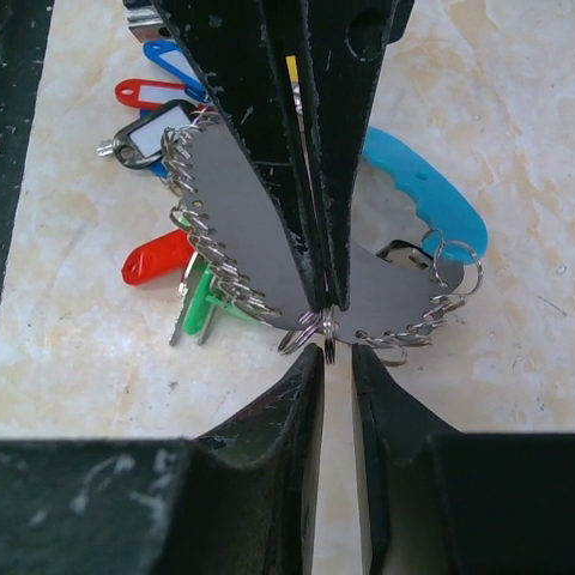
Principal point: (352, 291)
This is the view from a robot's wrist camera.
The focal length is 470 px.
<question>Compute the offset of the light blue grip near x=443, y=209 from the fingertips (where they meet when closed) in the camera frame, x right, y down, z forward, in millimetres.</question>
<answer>[44, -56, 57]</answer>
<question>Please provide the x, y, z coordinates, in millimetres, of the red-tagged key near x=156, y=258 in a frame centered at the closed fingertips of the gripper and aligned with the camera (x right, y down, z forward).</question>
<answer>[-90, -36, 75]</answer>
